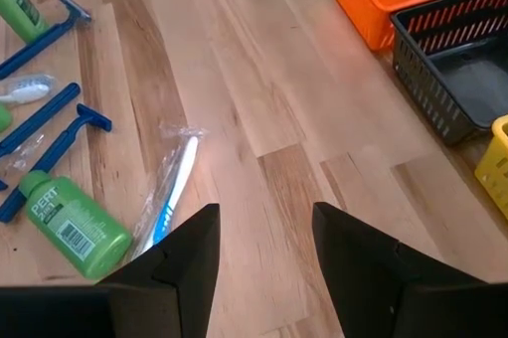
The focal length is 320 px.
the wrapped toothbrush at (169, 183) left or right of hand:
Left
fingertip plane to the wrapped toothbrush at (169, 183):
13.1 cm
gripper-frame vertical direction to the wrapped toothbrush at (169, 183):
Down
